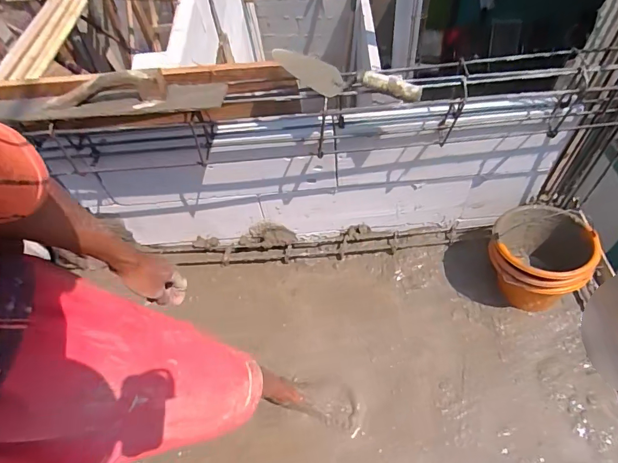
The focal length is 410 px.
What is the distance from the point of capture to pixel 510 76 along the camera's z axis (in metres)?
0.84

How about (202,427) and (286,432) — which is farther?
(286,432)

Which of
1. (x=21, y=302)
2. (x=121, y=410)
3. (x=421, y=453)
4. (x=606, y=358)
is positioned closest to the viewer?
(x=21, y=302)

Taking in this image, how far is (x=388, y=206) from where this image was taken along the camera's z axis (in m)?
1.19

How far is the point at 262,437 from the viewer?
0.99 meters

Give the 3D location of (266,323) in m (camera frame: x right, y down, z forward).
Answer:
(-0.119, 0.266, 1.179)

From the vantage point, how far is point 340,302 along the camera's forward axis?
1.20 m

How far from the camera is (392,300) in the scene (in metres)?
1.18

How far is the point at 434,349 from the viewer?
1064mm

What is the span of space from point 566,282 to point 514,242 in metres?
0.23

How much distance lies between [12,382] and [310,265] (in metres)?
0.91

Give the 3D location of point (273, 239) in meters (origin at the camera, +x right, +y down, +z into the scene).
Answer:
(-0.107, 0.023, 1.258)

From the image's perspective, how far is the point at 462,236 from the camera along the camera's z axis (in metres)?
1.24

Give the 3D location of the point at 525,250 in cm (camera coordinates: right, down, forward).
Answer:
(63.3, 5.6, 115.2)

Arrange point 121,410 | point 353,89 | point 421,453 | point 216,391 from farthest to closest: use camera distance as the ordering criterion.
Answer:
point 421,453, point 353,89, point 216,391, point 121,410

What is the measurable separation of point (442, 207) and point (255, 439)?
80.8 cm

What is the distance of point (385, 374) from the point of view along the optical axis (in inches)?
41.11

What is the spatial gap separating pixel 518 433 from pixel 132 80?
1.14 m

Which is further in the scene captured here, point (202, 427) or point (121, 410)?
point (202, 427)

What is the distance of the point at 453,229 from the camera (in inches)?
49.73

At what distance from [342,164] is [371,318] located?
44.9 cm

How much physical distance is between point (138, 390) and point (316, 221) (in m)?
0.79

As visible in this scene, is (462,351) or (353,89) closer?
(353,89)
